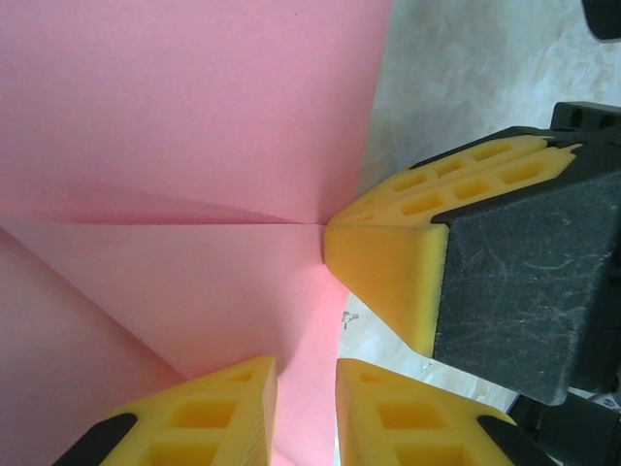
### What distance separates the spot at (207, 115) from the camera?
Roughly 8.0 centimeters from the viewpoint.

### Where along the depth axis is the spot at (390, 215), counting from the camera?
Depth: 9.3 centimeters.

### Give the 3D distance separating the spot at (117, 121) and the spot at (534, 192).
~7.9 centimeters

### Estimate the real-world distance between the spot at (390, 215) and the spot at (487, 332).
Estimated: 3.4 centimeters.

### How far is the spot at (372, 52) to the spot at (91, 214)?
About 8.9 centimeters apart.

### In this picture, how far from the camera is the spot at (372, 52)?
Roughly 11.2 centimeters.

